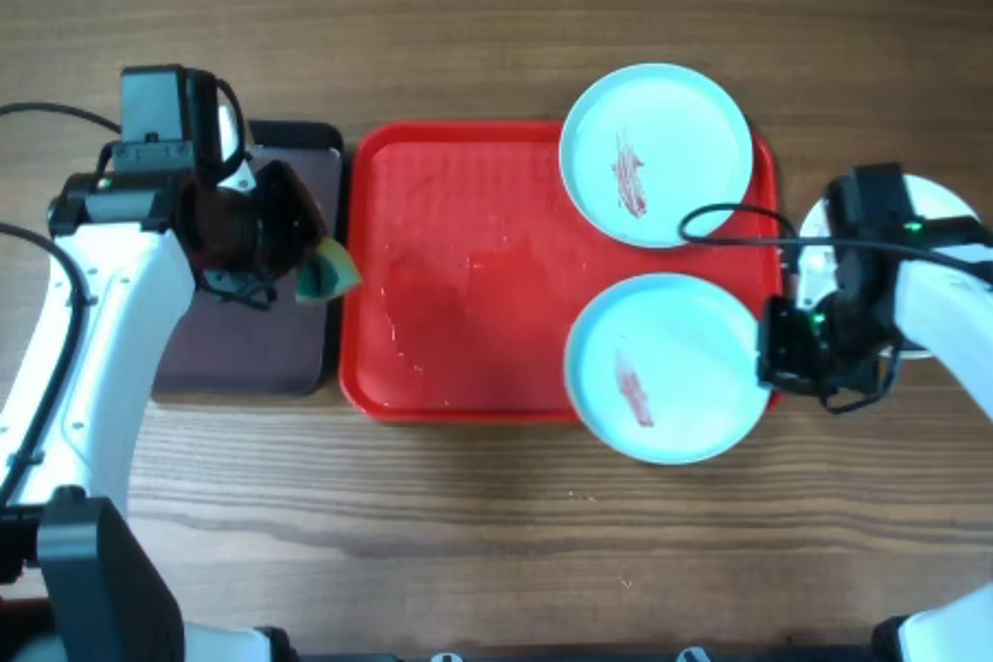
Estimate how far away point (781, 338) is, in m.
0.794
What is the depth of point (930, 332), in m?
0.604
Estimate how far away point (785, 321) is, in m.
0.802
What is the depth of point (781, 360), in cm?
78.6
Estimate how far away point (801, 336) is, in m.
0.788
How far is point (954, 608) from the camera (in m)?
0.610
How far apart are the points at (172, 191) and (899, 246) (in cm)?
43.6
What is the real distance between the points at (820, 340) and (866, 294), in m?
0.112
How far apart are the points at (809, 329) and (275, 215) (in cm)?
41.3
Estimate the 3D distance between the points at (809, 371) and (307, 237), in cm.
40.0
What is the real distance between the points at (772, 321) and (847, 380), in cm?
7.6
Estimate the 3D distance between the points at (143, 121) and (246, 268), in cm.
13.6
